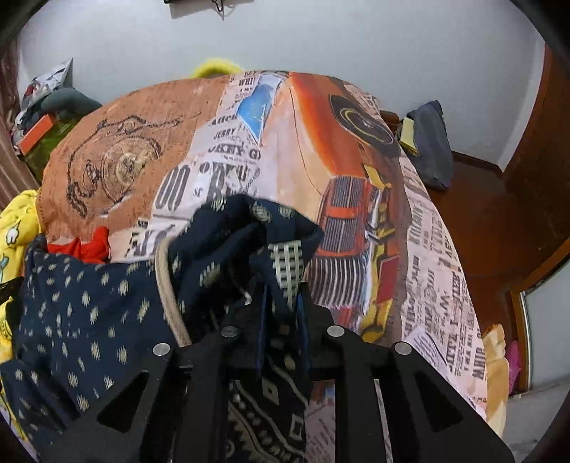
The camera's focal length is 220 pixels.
point-to-point distance pixel (304, 115)–pixel (291, 81) (mm): 120
point-to-point distance pixel (124, 140)–pixel (376, 95) (mm): 1150
point-to-point distance pixel (272, 144)–pixel (238, 151) (mm): 44
